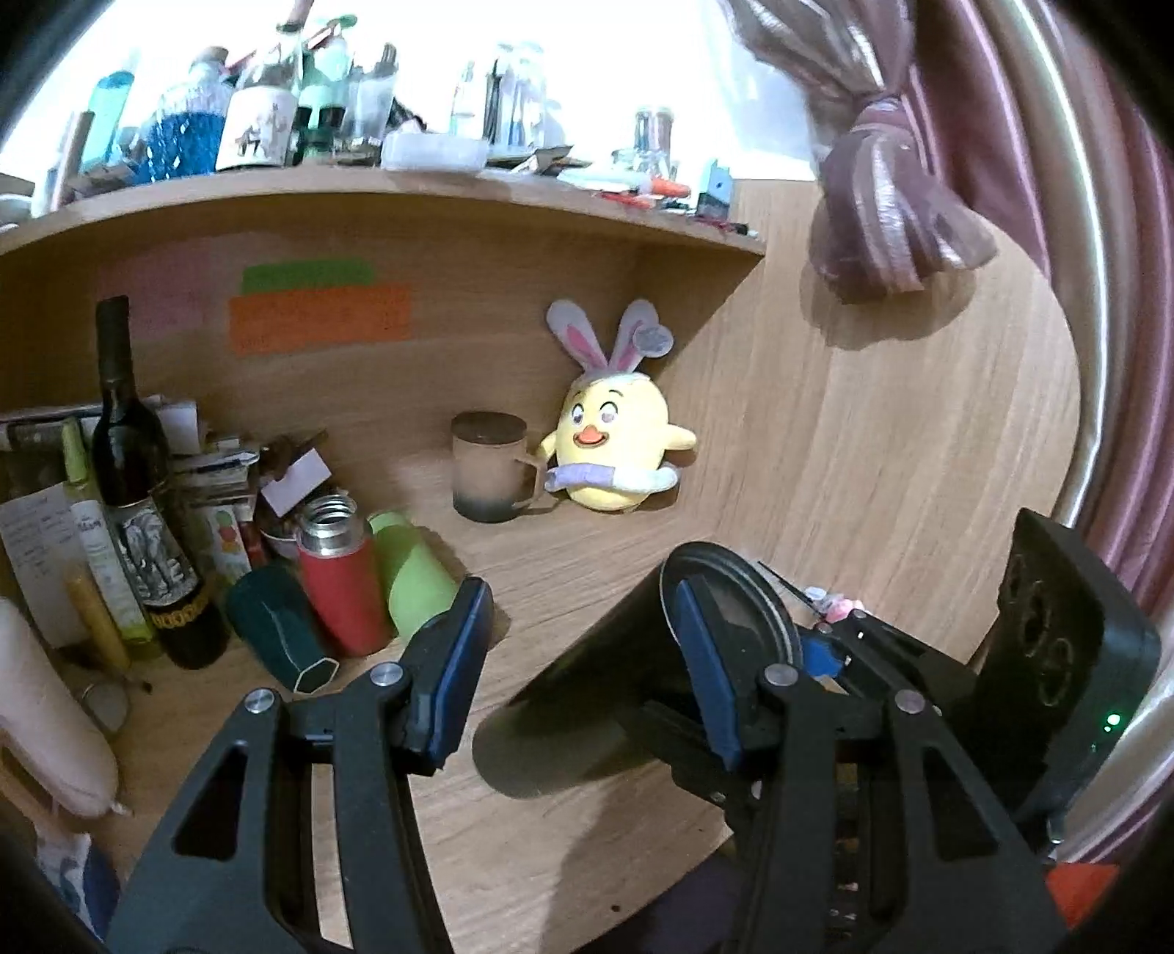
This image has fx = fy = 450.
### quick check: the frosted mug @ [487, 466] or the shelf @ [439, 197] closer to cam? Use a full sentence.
Between the shelf @ [439, 197] and the frosted mug @ [487, 466], the nearer to the camera turns out to be the shelf.

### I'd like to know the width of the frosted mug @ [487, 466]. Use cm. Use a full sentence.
From the image, the width of the frosted mug @ [487, 466] is estimated at 10.1 cm.

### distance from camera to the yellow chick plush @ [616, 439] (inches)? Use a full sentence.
The yellow chick plush @ [616, 439] is at a depth of 21.3 in.

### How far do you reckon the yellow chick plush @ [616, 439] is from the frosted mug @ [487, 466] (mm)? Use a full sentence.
Measured point to point, the yellow chick plush @ [616, 439] and the frosted mug @ [487, 466] are 156 mm apart.

